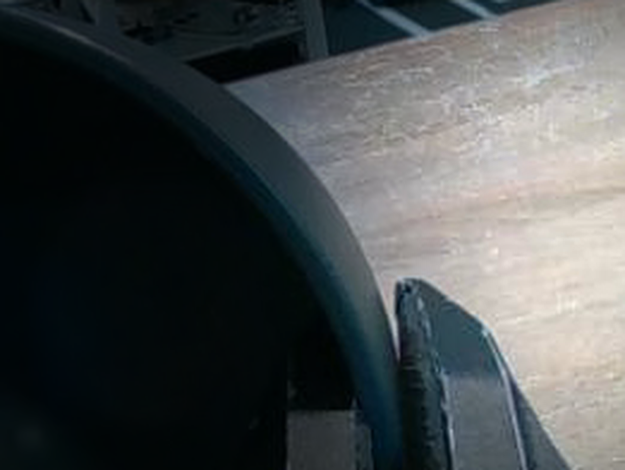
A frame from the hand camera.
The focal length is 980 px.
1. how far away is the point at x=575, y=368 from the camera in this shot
337 mm
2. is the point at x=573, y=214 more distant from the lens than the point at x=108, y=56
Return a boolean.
true
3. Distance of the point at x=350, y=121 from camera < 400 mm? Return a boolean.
false
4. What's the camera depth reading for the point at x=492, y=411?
81 mm
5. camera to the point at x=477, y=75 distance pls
573 mm
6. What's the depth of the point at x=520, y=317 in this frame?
367 mm
